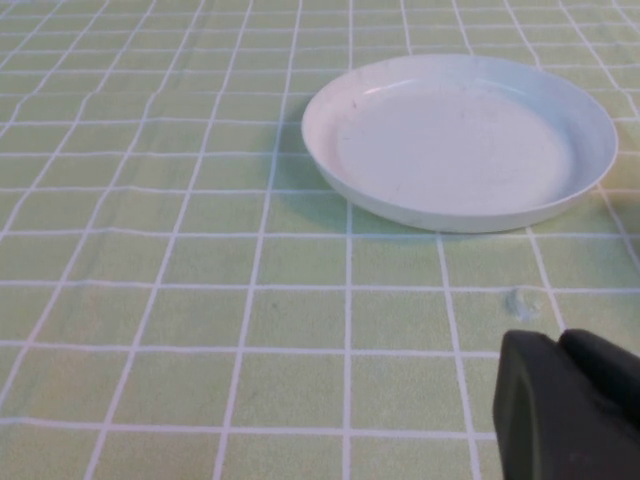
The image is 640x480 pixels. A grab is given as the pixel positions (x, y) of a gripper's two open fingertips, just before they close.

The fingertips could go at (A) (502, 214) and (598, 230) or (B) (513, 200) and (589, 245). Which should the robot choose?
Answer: B

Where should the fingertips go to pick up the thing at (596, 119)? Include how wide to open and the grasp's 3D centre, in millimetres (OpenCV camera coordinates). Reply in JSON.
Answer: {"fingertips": [[464, 203], [475, 258]], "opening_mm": 45, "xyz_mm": [81, -10, 319]}

